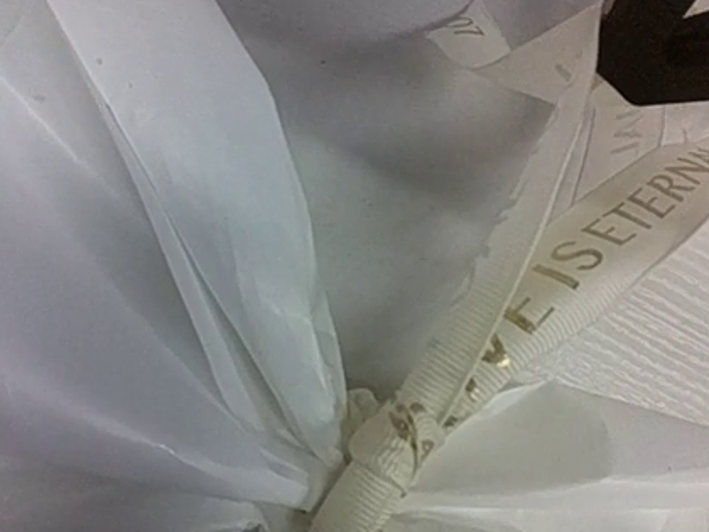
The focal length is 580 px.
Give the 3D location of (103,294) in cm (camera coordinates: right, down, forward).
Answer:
(-7.2, 0.8, 15.5)

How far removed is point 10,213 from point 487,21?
6.45 inches

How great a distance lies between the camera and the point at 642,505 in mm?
124

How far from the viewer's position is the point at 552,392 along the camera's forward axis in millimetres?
135

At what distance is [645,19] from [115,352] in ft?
0.490

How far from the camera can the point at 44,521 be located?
5.37 inches

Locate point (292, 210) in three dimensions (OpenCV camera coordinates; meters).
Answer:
(-0.017, -0.015, 0.154)

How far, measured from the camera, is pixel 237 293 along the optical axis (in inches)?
5.82

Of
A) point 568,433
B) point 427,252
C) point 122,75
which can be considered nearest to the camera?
point 568,433

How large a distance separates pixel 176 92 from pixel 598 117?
4.94 inches

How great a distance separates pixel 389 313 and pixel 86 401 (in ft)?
0.287

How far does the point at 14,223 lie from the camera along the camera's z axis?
0.162m

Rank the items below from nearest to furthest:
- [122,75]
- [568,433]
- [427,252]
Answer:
[568,433]
[427,252]
[122,75]

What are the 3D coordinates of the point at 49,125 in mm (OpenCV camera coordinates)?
(-101, -48, 170)

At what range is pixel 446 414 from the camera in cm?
9.2

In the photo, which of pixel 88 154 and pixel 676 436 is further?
pixel 88 154

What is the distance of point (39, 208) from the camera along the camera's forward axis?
163 mm

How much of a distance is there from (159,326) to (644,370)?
0.133 meters

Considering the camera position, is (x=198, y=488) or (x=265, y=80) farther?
(x=265, y=80)

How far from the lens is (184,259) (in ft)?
0.502

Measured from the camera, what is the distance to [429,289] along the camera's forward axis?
0.483ft

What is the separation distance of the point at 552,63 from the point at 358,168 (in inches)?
2.60
